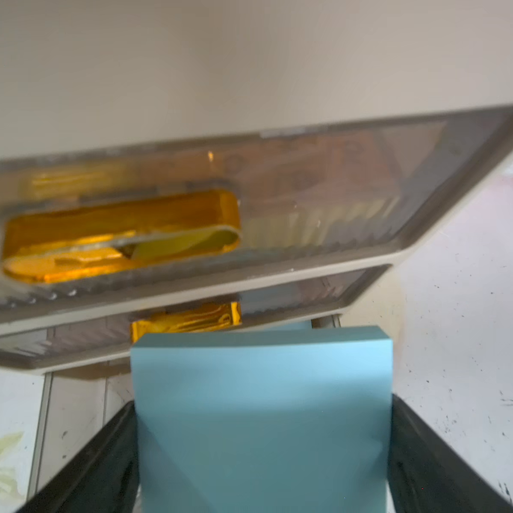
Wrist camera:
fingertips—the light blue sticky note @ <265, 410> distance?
14 mm.

